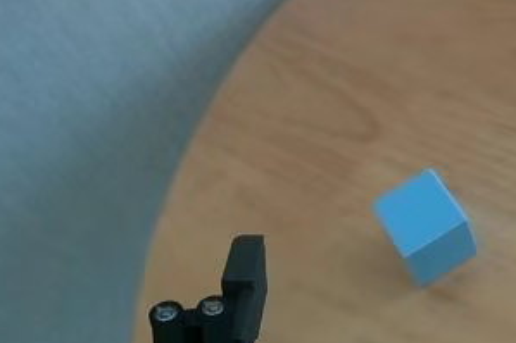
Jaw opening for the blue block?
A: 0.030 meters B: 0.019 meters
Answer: A
